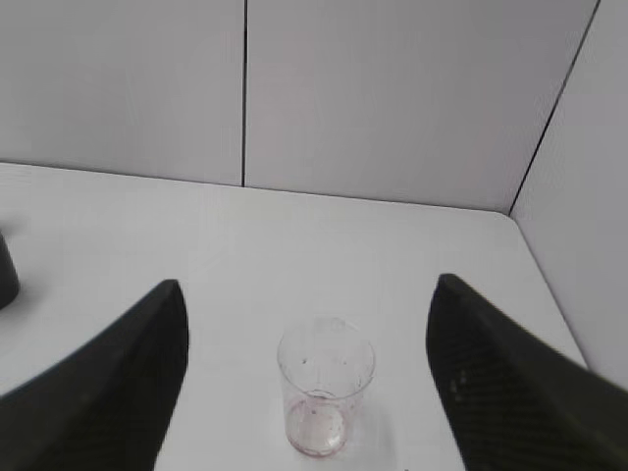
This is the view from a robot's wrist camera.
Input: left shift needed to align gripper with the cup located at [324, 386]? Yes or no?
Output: no
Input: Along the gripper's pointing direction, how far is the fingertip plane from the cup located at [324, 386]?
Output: I'd say 226 mm.
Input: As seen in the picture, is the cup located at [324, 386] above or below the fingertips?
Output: The cup located at [324, 386] appears below the fingertips in the picture.
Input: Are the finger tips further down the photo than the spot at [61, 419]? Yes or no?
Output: No.
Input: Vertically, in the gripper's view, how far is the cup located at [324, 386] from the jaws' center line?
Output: The cup located at [324, 386] is 238 mm down.
